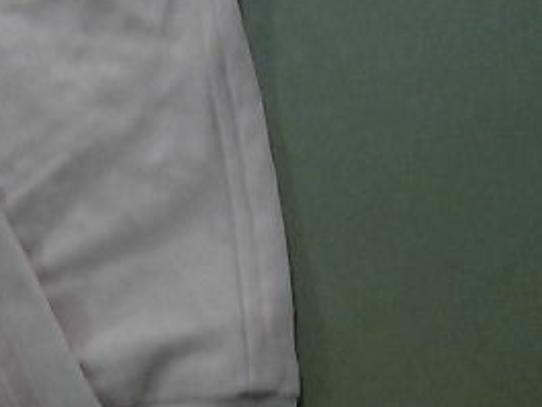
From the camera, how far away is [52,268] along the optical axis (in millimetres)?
237

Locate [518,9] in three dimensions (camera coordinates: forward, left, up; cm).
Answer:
(23.2, -5.9, 4.7)

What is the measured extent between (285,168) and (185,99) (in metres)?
0.03

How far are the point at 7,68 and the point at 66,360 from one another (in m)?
0.08

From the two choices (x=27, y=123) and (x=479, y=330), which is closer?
(x=479, y=330)

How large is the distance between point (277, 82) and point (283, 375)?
72 mm

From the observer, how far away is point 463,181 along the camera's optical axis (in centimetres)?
22.8

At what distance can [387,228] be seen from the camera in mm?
228

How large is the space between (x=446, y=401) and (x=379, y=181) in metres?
0.05

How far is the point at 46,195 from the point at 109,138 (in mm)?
22

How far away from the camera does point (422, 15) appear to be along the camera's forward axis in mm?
235

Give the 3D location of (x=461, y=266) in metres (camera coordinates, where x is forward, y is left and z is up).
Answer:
(0.225, -0.044, -0.015)

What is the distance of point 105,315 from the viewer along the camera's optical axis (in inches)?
9.20

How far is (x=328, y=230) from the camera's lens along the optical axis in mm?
230

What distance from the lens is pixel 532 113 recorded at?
228 millimetres

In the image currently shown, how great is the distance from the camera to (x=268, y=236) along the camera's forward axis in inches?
9.10

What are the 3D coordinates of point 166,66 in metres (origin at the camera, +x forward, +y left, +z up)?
(0.241, 0.027, 0.035)

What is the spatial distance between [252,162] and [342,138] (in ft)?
0.07

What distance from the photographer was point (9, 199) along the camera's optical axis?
9.51 inches
